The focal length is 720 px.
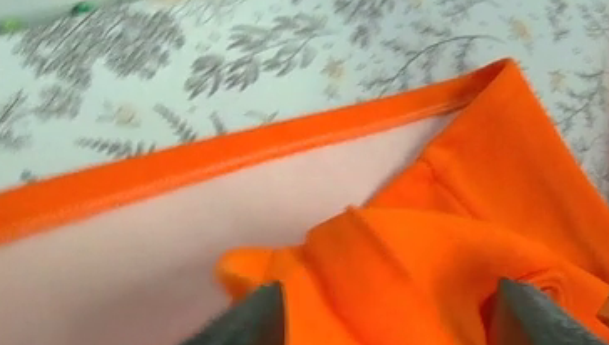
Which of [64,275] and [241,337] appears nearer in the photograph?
[241,337]

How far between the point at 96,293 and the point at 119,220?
0.036 metres

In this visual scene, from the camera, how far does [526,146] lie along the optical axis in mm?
438

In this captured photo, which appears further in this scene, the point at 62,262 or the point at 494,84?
the point at 494,84

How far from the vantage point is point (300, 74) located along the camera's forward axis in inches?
16.37

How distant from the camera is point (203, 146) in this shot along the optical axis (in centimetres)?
36.6

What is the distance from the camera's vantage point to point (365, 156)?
409 millimetres

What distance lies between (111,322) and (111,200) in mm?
55

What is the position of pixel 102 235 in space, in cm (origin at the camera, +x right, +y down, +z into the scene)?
(-8.6, 2.8, 32.8)

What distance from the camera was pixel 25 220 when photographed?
1.033 feet

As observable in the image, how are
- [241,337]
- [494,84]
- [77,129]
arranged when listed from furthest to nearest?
[494,84], [77,129], [241,337]

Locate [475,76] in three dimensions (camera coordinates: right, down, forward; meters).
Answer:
(0.114, -0.063, 0.465)

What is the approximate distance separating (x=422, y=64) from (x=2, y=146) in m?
0.252

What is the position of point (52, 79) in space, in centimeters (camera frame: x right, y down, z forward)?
(-11.4, -4.2, 35.3)

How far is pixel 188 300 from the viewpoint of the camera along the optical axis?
333 millimetres

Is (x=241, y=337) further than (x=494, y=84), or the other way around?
(x=494, y=84)

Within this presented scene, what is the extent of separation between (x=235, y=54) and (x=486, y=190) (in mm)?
161

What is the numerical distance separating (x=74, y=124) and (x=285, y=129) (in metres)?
0.104

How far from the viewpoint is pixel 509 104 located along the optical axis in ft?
1.446

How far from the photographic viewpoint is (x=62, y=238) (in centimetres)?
32.0

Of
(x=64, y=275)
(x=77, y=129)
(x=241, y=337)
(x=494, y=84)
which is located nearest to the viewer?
(x=241, y=337)

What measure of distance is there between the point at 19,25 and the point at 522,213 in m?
0.284

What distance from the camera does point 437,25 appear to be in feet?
1.590
